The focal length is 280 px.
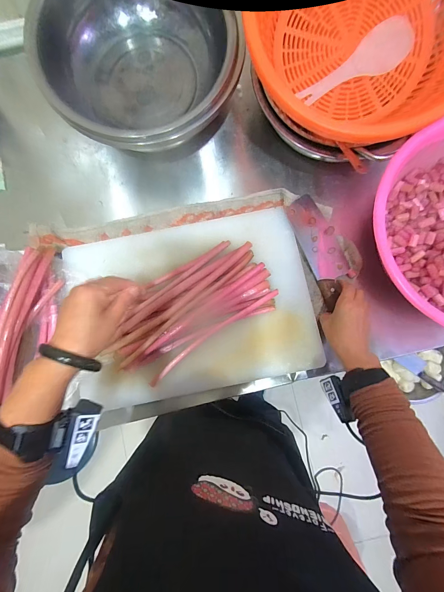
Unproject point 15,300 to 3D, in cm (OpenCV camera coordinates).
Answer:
(-35.8, 0.8, 48.1)

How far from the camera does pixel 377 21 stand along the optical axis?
47.1 cm

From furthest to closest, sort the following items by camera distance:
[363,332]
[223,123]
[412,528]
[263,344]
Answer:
[223,123], [263,344], [363,332], [412,528]

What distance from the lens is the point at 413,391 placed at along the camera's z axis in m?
1.25

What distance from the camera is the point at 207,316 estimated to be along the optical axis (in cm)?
50.6

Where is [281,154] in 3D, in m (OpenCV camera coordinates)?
(0.128, -0.304, 0.596)

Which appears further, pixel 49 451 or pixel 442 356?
pixel 442 356

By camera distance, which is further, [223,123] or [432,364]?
[432,364]

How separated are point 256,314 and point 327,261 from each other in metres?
0.18

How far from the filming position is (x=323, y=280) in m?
0.53

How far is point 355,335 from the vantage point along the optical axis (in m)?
0.44

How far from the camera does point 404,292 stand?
427 millimetres

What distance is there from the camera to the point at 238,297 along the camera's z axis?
0.50m

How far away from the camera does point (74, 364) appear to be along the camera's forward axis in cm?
29.9

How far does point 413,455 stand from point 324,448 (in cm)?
111.5

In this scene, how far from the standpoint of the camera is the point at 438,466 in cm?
29.9

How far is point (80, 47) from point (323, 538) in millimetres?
782

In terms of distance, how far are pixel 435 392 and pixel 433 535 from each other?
1.20 metres

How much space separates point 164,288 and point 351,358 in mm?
330

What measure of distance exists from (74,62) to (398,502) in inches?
31.21

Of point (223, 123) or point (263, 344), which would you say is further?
point (223, 123)

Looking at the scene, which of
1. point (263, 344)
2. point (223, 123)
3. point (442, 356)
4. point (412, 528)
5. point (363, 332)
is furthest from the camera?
point (442, 356)

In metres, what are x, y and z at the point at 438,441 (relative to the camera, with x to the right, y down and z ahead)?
(1.136, 0.765, 1.451)
